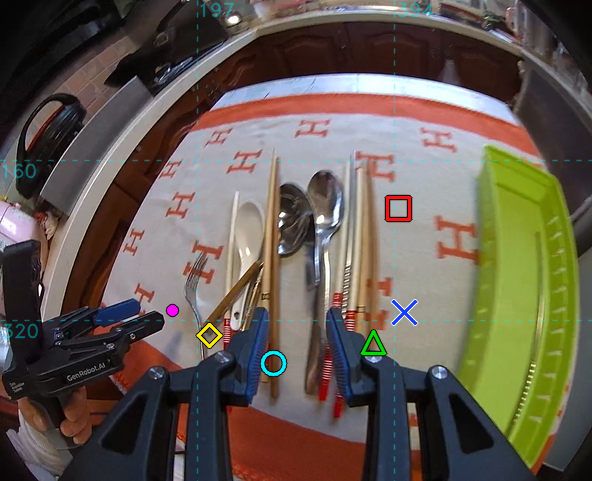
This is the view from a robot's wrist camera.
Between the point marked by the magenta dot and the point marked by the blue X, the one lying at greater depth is the point marked by the magenta dot.
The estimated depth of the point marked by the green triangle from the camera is 160 mm.
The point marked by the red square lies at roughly 201 mm from the camera.
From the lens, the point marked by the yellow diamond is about 200 mm away.
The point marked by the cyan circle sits 171 mm from the camera.
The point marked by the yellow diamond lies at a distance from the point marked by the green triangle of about 152 mm.
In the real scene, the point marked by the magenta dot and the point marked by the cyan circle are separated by 136 mm, point to point.
